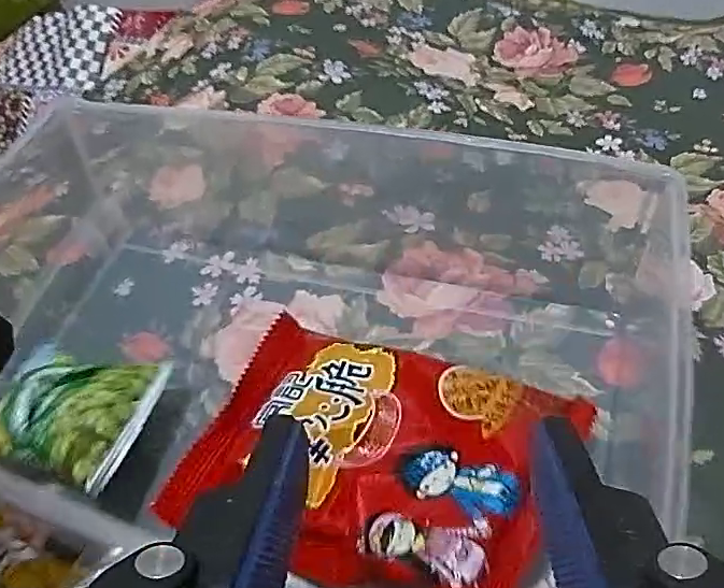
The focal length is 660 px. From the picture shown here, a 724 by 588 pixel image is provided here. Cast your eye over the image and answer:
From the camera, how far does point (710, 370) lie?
0.234m

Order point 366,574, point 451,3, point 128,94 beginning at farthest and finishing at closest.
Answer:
1. point 451,3
2. point 128,94
3. point 366,574

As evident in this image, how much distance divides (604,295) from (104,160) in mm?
216

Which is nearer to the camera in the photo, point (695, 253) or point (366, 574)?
point (366, 574)

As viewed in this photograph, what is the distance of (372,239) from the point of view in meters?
0.263

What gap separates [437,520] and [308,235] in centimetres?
14.0

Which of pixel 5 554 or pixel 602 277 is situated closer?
pixel 5 554

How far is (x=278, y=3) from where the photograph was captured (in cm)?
48.0

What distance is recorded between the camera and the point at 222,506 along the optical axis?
90mm

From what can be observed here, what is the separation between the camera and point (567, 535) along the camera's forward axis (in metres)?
0.088

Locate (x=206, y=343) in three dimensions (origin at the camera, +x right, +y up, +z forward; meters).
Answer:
(-0.062, -0.020, 0.261)

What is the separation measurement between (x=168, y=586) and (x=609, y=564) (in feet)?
0.178

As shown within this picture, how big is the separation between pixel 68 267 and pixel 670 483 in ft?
0.834

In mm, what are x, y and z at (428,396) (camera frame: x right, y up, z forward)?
(20, -32, 204)

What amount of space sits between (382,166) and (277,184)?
0.153ft

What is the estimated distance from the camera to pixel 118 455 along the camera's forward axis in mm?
204

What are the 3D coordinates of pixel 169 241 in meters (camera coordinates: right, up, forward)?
(-0.091, 0.024, 0.304)

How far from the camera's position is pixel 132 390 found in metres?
0.223

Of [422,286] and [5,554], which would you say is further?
[422,286]

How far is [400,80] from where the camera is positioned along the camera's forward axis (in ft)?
1.320

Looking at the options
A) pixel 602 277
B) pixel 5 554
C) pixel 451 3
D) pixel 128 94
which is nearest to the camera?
pixel 5 554

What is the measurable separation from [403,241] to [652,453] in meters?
0.138

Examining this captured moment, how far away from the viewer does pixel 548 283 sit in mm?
252
